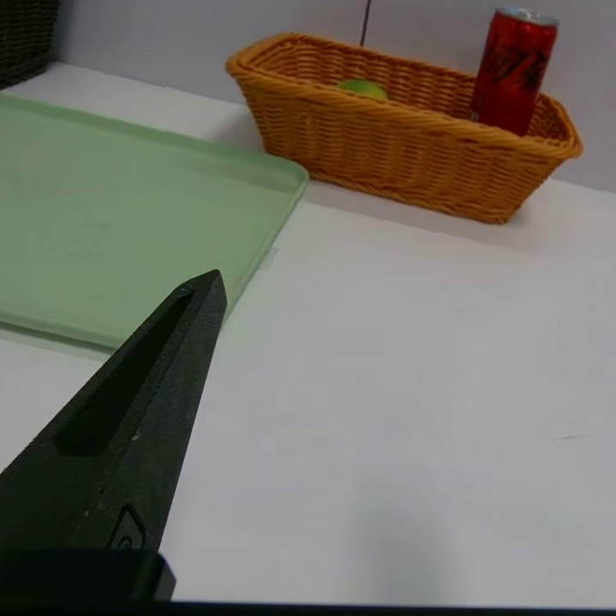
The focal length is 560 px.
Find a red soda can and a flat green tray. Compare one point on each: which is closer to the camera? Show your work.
Red soda can: at (513, 70), depth ≈ 45.7 cm
Flat green tray: at (7, 215), depth ≈ 35.0 cm
Comparison: 35.0 < 45.7
Answer: flat green tray
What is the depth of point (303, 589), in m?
0.200
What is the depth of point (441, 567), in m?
0.217
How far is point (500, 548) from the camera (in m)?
0.229
